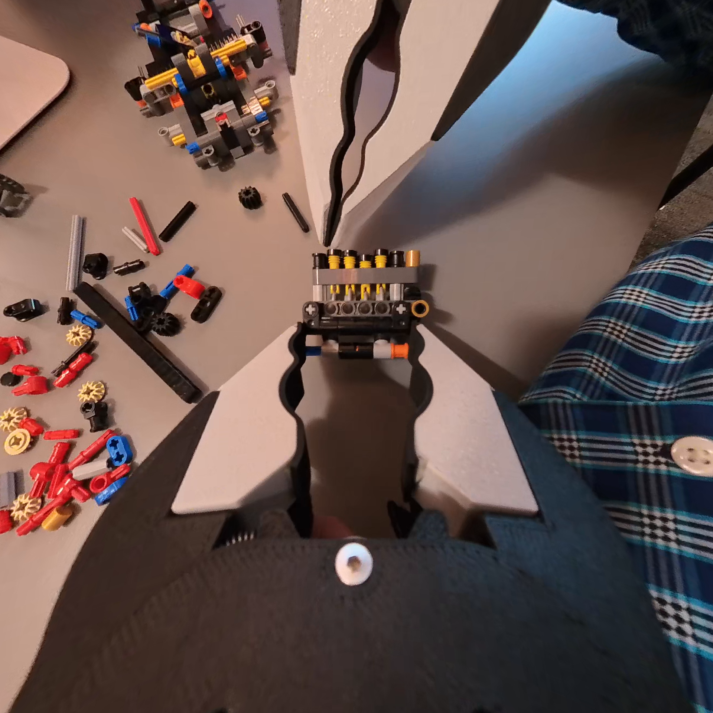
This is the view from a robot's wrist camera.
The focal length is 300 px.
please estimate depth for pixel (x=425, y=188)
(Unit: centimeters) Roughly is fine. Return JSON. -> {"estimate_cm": 19}
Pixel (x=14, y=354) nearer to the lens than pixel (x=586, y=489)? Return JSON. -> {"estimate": false}
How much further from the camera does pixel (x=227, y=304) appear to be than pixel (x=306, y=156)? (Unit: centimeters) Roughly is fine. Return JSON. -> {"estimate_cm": 5}
